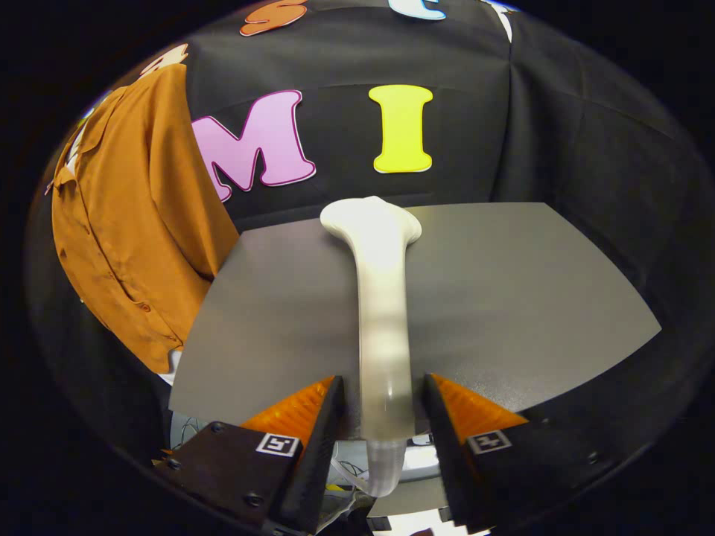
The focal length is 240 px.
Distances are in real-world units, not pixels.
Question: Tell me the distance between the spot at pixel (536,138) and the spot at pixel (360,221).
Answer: 656 mm

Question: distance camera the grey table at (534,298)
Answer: 184 mm

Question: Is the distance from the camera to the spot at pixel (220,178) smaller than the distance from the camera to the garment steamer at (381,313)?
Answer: no

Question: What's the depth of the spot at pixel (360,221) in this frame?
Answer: 238 mm

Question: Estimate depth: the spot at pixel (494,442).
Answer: 52 mm

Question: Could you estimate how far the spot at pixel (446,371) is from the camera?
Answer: 152 mm

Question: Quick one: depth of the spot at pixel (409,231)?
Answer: 251 mm

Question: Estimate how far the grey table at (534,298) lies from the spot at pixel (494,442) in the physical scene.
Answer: 182 mm

